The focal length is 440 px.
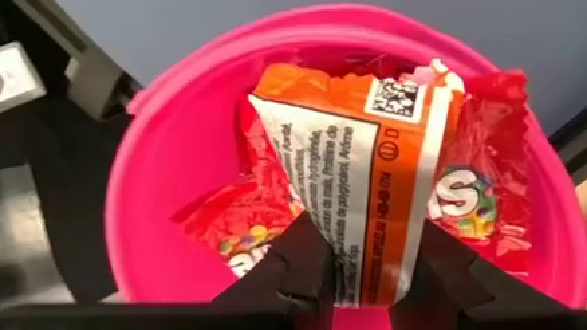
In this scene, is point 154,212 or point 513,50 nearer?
point 154,212

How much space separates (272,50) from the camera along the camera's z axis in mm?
121

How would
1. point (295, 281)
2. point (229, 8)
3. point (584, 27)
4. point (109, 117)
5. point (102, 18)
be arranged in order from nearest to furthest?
point (295, 281) → point (584, 27) → point (229, 8) → point (102, 18) → point (109, 117)

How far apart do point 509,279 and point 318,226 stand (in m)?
0.03

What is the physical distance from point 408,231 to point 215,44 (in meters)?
0.08

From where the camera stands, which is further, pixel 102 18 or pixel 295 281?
pixel 102 18

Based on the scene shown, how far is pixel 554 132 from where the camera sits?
20.7cm

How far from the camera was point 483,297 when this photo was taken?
0.06m

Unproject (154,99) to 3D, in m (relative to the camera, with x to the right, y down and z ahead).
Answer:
(-0.040, -0.019, 0.127)

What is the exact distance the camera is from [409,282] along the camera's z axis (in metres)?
0.08

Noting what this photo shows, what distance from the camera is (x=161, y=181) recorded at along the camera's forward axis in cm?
14.9

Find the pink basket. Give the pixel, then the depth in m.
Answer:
(158, 149), 0.141 m

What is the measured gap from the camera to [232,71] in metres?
0.13

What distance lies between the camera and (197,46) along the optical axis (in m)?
0.24

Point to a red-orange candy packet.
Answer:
[358, 184]

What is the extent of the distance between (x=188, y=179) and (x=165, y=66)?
11.7 cm

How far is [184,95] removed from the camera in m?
0.13

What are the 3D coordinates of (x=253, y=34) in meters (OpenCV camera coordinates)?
(-0.011, -0.038, 0.124)
